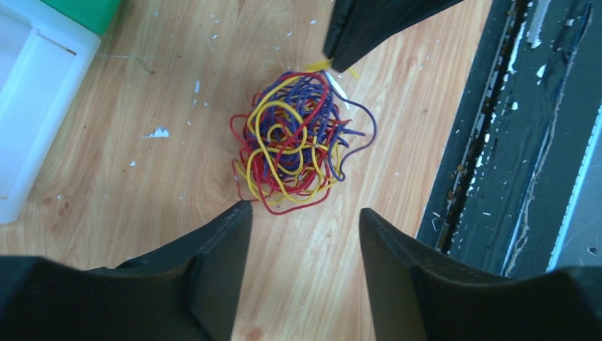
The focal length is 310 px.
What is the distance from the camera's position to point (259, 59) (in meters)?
0.23

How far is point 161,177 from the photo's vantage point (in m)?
0.22

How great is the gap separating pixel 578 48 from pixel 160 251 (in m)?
0.40

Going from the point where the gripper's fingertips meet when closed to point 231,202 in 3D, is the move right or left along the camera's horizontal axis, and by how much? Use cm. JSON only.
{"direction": "left", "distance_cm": 5.6}

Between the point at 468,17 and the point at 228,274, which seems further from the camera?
the point at 468,17

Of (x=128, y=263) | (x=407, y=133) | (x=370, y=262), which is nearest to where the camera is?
(x=128, y=263)

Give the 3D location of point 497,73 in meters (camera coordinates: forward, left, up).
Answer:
(0.282, -0.178, 0.093)

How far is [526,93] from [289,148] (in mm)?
245

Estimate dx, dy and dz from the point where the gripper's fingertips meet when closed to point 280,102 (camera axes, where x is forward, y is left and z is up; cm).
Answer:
(4.4, 1.6, 6.3)

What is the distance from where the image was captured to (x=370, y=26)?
12.0 cm

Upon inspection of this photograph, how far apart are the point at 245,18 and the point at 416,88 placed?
14.9cm

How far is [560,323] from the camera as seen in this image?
36mm

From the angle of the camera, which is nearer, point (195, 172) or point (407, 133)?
point (195, 172)

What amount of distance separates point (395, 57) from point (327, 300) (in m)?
0.21

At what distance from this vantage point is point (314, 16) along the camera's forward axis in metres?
0.23

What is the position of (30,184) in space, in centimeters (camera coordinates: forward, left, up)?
(17.7, 16.1, -0.6)

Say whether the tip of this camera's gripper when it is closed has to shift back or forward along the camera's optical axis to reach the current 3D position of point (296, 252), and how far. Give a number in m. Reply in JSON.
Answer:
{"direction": "forward", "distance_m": 0.098}

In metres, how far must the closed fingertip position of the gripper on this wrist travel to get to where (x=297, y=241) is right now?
0.10

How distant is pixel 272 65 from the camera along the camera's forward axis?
23.1cm

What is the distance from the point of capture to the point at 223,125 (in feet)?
0.74

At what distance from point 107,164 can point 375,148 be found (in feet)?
0.66

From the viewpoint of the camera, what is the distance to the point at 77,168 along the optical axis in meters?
0.20

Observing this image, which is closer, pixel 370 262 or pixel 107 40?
pixel 370 262

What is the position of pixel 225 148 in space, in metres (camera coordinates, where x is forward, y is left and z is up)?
(0.228, 0.060, 0.018)

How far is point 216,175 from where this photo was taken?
0.747ft

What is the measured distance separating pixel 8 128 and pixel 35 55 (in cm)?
4.1

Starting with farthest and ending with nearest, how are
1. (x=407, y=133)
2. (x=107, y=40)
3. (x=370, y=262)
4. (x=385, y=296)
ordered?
1. (x=407, y=133)
2. (x=107, y=40)
3. (x=370, y=262)
4. (x=385, y=296)
